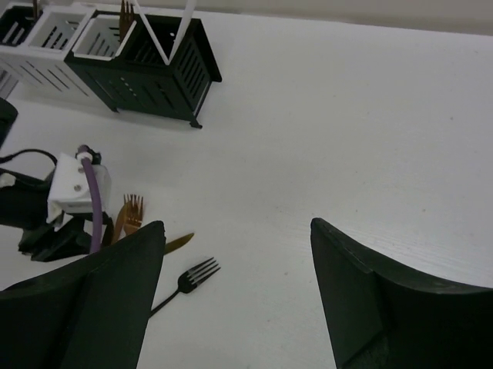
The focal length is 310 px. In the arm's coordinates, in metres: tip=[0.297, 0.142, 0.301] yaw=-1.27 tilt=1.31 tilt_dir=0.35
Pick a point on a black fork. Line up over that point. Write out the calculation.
Black fork: at (189, 278)
Where the gripper would land: (282, 289)
Gap right in the image: about -0.125 m
Gap up in the image: about 0.016 m
Image right, in the arm's axes = (cos(yaw), sin(yaw)) = (cos(-1.27), sin(-1.27)) = (0.296, -0.955)
Image up, in the arm's axes = (-sin(yaw), cos(yaw)) = (0.955, 0.296)
Move = gap right * image right + gap up * image up = -0.125 * (0.296, -0.955) + 0.016 * (0.955, 0.296) = (-0.022, 0.124) m
Target = tip + move = (0.297, 0.142) + (-0.022, 0.124) = (0.275, 0.266) m
Distance to move = sqrt((-0.022)^2 + 0.124^2) = 0.126 m
Already lined up (within 0.02 m)? 0.126 >= 0.02, so no
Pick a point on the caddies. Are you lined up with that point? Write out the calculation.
Caddies: at (145, 54)
Where the gripper would land: (282, 289)
Gap right in the image: about -0.182 m
Gap up in the image: about 0.337 m
Image right, in the arm's axes = (cos(yaw), sin(yaw)) = (cos(-1.27), sin(-1.27)) = (0.296, -0.955)
Image up, in the arm's axes = (-sin(yaw), cos(yaw)) = (0.955, 0.296)
Move = gap right * image right + gap up * image up = -0.182 * (0.296, -0.955) + 0.337 * (0.955, 0.296) = (0.268, 0.274) m
Target = tip + move = (0.297, 0.142) + (0.268, 0.274) = (0.565, 0.416) m
Distance to move = sqrt(0.268^2 + 0.274^2) = 0.383 m
Lined up (within 0.02 m)? 0.383 >= 0.02, so no
